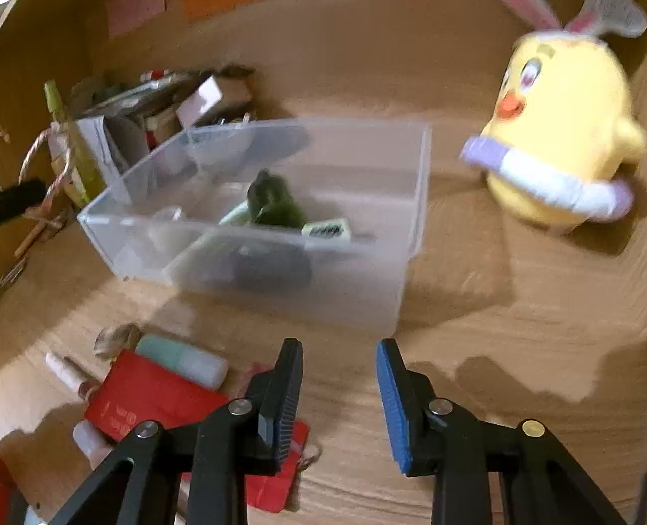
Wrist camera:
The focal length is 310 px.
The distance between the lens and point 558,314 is 17 cm.
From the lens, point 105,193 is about 22 cm away.
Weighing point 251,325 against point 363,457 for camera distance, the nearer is point 363,457.
